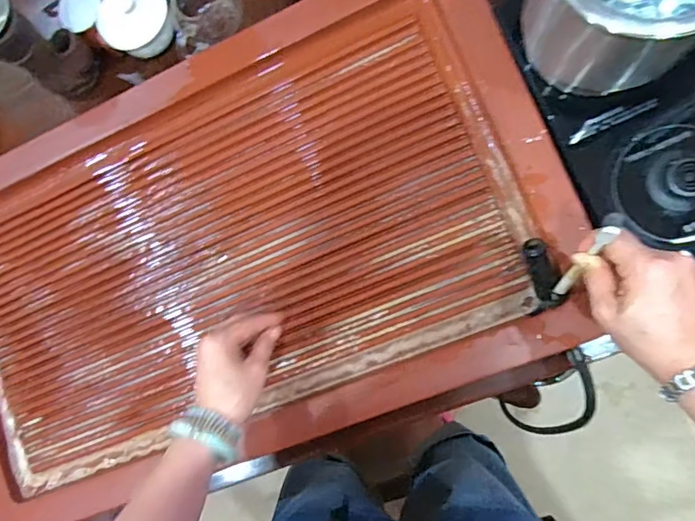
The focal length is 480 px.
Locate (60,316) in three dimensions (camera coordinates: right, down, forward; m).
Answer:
(-0.363, 0.070, 0.579)

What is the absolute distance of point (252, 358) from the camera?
0.446 metres

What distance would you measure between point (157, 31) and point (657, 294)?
606mm

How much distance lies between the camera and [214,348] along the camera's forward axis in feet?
1.415

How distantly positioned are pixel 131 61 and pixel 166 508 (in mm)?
577

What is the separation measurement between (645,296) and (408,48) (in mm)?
363

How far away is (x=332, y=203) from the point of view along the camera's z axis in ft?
1.870

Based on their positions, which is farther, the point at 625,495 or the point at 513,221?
the point at 625,495

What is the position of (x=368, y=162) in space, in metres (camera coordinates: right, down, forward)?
(0.022, -0.112, 0.569)

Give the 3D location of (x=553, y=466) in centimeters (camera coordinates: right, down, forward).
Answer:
(50.2, 50.7, 120.9)

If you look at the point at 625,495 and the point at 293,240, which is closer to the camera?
the point at 293,240

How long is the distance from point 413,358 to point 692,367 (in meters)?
0.249

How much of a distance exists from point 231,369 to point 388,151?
305 millimetres

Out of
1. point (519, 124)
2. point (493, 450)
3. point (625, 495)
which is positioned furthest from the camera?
point (625, 495)

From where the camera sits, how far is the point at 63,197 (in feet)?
1.893

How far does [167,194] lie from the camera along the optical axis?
1.878 feet

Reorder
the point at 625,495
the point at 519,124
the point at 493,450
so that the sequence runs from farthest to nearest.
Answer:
1. the point at 625,495
2. the point at 493,450
3. the point at 519,124

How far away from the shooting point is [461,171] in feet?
1.819

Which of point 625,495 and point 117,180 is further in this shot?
point 625,495

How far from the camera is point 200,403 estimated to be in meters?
0.420

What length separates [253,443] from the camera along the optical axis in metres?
0.530

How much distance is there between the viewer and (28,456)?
56.1cm

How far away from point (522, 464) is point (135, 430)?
1011 millimetres
